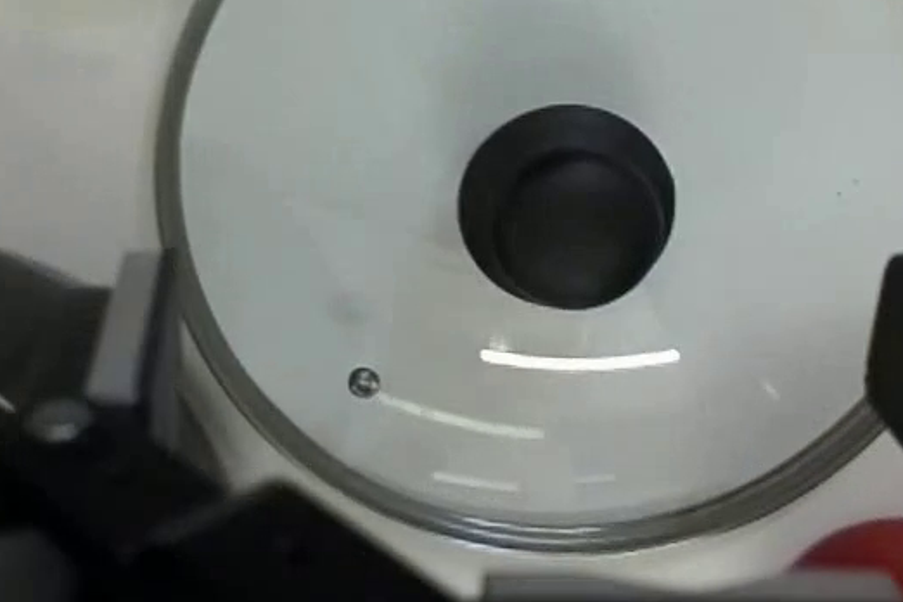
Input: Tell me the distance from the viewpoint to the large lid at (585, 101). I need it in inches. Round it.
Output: 16 in from the camera.
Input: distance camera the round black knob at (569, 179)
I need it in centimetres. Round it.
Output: It's about 37 cm away.
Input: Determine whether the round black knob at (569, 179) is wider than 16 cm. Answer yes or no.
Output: no
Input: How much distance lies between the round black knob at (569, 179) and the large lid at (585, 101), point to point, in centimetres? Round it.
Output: That's roughly 4 cm.
